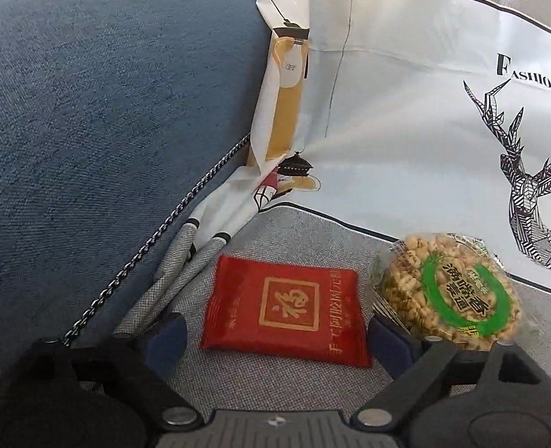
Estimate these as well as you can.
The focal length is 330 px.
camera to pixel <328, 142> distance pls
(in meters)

0.299

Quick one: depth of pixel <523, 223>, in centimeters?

24.3

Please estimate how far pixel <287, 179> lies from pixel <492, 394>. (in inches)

9.1

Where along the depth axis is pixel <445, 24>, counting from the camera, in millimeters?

251

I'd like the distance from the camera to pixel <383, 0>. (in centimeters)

25.7

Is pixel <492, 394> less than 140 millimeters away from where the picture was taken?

yes

